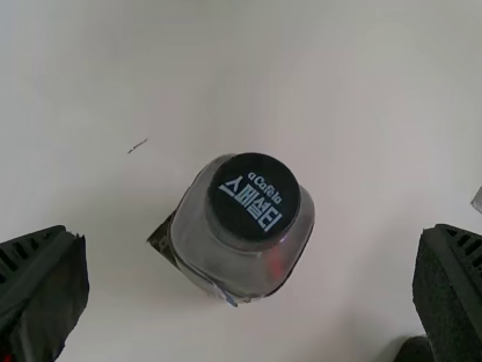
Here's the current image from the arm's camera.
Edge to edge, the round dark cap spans 3.7 cm.
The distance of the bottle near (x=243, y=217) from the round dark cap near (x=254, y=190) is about 1.2 cm.
